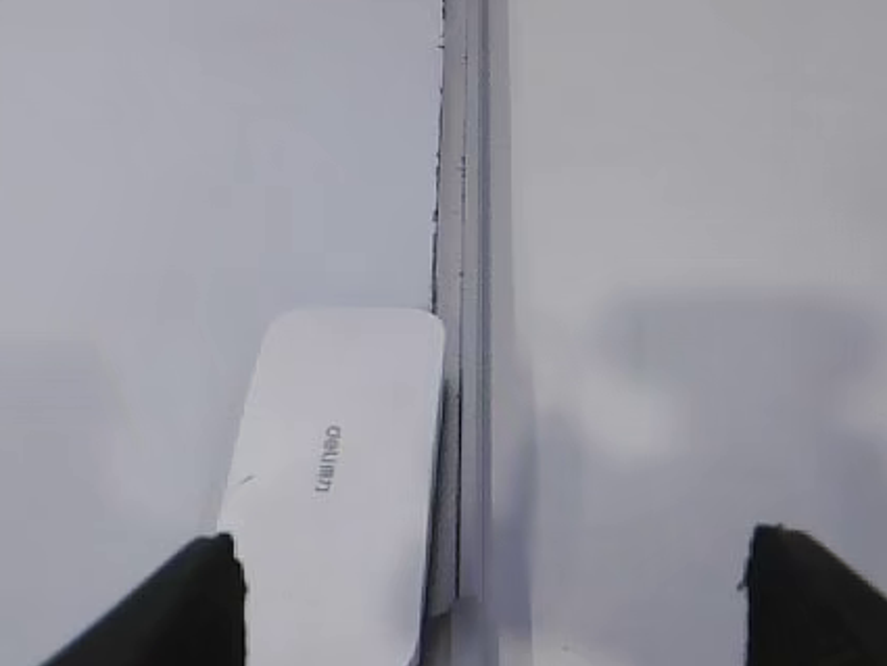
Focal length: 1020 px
Prompt: Point to a white eraser. Not visible? Then just say 'None'.
Response: column 339, row 506

